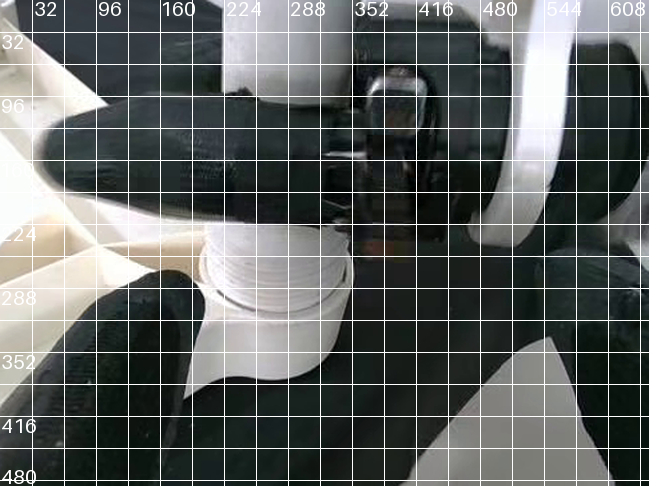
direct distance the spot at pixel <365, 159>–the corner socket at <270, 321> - 9.6 cm.
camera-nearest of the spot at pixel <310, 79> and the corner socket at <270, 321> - The spot at pixel <310, 79>.
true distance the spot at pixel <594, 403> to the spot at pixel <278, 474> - 14.5 cm.
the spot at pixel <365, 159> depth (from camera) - 11.2 cm.
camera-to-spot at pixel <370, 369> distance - 23.0 cm.
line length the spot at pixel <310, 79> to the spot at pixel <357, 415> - 14.6 cm.
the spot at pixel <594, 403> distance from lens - 8.1 cm.
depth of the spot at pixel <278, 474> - 20.1 cm.
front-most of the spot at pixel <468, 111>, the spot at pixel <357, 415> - The spot at pixel <468, 111>.
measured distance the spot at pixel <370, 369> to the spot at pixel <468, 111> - 14.6 cm.
